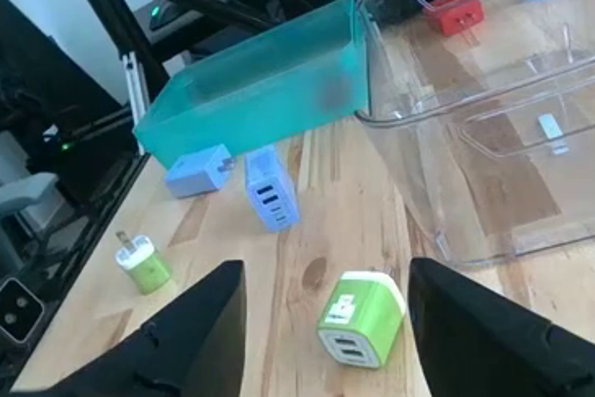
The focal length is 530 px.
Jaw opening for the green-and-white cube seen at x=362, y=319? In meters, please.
about 0.038 m
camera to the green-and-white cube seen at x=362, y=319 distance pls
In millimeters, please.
about 260 mm
